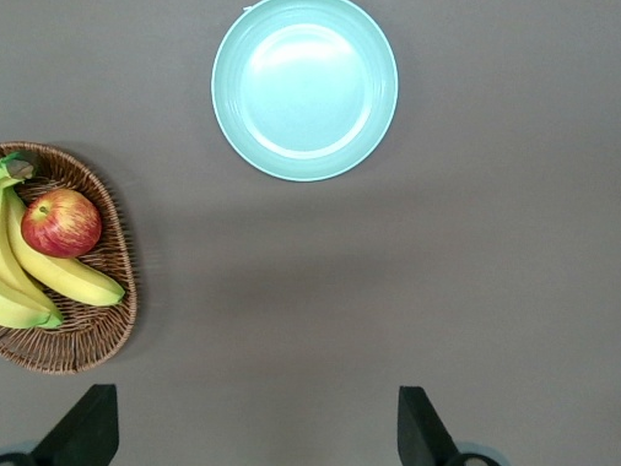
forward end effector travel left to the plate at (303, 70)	14.7 inches
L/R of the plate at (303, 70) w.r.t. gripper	right
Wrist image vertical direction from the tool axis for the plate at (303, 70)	up
